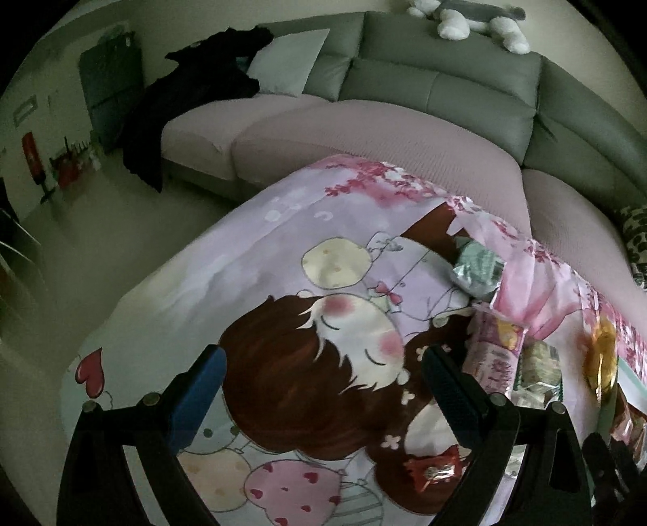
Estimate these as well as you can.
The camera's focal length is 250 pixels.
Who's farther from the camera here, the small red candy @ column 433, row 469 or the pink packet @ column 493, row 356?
The pink packet, it's more distant.
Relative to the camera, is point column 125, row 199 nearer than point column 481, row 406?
no
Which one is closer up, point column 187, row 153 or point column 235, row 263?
Point column 235, row 263 is nearer.
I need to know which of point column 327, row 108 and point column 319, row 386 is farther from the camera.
That would be point column 327, row 108.
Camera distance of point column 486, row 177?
Approximately 42.1 cm.
